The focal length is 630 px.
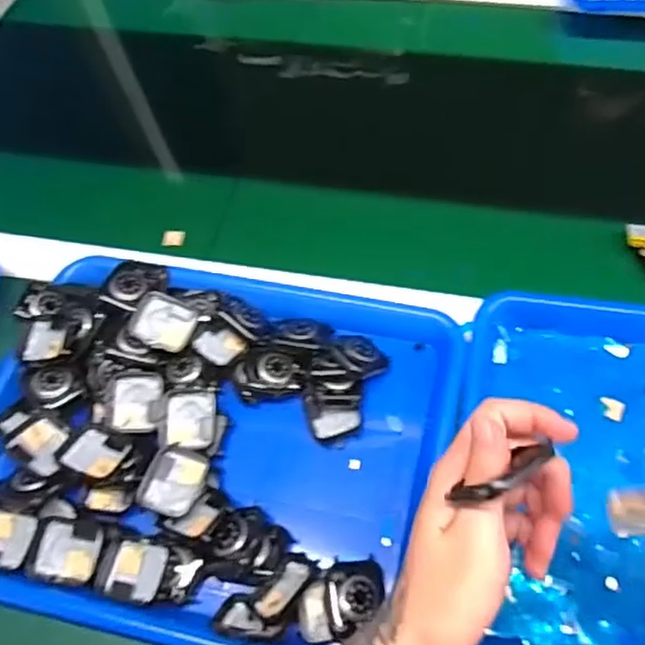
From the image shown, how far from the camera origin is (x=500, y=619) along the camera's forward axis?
37.4 cm

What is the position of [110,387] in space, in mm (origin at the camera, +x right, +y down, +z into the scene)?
(-148, 45, 470)

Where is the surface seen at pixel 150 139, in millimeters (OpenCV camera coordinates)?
(-267, -291, 1017)

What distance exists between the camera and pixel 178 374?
48.2cm

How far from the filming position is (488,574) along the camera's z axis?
0.269 metres

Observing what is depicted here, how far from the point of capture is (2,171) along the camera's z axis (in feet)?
2.581

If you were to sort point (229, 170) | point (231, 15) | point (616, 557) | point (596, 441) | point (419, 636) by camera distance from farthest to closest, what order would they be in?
point (229, 170), point (231, 15), point (596, 441), point (616, 557), point (419, 636)

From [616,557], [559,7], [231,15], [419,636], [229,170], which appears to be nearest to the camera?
[419,636]

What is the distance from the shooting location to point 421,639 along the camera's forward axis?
27.7cm

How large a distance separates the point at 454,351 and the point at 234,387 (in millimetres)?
162

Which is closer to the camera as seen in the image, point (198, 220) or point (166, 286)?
point (166, 286)

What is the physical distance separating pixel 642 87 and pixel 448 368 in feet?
2.927

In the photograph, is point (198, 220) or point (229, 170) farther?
point (229, 170)

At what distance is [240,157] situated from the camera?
156.3 centimetres

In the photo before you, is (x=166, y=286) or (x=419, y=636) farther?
(x=166, y=286)

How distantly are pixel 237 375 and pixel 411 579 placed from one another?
0.730ft

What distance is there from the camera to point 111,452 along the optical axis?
45.2 centimetres

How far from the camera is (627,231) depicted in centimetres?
48.8

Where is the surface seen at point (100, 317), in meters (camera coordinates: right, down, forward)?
(-0.162, -0.005, 0.489)

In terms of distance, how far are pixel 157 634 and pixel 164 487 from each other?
87 millimetres

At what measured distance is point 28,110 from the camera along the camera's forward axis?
801 mm

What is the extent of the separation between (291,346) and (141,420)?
0.118 metres

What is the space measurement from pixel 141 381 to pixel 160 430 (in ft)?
0.131
